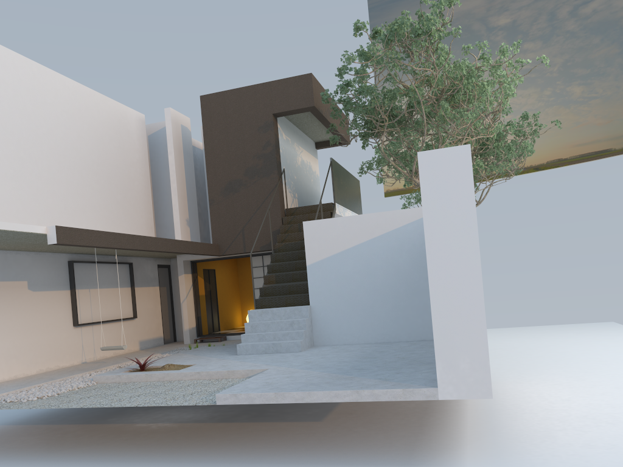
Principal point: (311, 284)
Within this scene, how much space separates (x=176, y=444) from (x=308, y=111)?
26.8ft

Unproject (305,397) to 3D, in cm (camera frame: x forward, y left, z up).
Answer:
(546, 6, -115)

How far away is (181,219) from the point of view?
43.3 feet

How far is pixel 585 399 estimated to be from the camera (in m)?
7.19

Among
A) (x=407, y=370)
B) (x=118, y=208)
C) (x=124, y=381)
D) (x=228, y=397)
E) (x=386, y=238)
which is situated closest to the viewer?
(x=228, y=397)

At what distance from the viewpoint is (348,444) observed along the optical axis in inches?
240

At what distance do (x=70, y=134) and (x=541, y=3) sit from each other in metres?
18.1

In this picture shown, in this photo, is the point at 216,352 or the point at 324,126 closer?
the point at 216,352

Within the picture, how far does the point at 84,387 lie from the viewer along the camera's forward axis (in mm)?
7786

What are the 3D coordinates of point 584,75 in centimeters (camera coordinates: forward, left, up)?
(1938, -987, 753)

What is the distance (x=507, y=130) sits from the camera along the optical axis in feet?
51.8

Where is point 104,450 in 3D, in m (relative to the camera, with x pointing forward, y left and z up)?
(6.69, 2.58, -2.08)

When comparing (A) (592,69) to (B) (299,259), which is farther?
(A) (592,69)

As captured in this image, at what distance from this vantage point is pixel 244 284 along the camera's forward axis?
52.7ft

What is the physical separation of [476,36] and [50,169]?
59.3ft

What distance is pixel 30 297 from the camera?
9545 millimetres

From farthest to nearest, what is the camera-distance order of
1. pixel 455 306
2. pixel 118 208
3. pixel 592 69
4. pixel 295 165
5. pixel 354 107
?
pixel 592 69
pixel 295 165
pixel 118 208
pixel 354 107
pixel 455 306

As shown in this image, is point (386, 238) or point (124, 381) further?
point (386, 238)

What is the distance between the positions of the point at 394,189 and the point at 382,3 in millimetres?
8121

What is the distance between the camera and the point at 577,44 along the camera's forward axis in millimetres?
19508

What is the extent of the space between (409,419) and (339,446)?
1.28m

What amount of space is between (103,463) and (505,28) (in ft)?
70.9

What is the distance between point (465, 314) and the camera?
5.00 meters
